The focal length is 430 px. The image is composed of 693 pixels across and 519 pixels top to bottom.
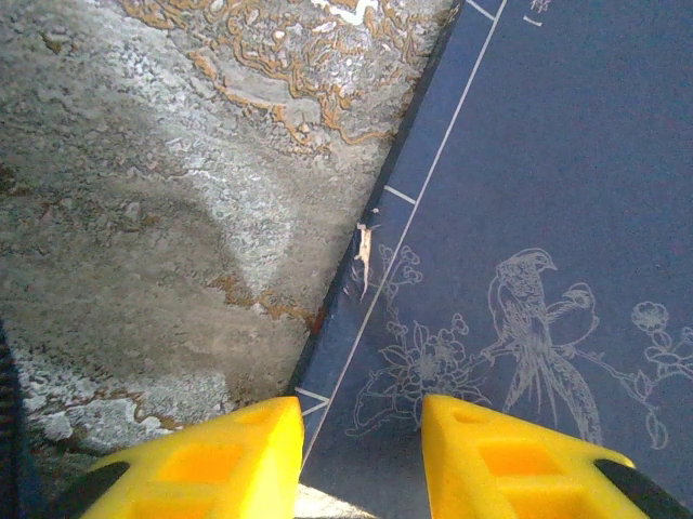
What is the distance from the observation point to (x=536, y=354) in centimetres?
11.3

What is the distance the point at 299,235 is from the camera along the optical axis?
0.325 ft

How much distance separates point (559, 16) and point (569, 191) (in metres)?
0.047

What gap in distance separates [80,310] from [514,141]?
10.9cm

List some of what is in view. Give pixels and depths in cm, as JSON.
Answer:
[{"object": "navy booklet", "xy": [541, 216], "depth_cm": 11.3}]

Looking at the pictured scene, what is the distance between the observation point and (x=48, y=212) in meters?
0.082

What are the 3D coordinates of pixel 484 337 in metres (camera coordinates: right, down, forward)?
(0.034, 0.020, 0.109)

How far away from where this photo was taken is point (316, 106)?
0.322ft

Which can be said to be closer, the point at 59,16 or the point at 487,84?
the point at 59,16

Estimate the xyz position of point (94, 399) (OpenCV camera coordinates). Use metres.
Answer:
(-0.054, 0.029, 0.088)

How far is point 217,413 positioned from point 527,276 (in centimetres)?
8.5

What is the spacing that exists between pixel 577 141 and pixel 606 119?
12 mm

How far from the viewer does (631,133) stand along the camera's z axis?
0.395 feet

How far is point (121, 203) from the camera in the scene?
8.6 cm

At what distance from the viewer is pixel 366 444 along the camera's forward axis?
10.2 cm

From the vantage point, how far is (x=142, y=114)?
8.6cm

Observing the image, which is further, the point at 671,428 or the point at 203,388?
the point at 671,428
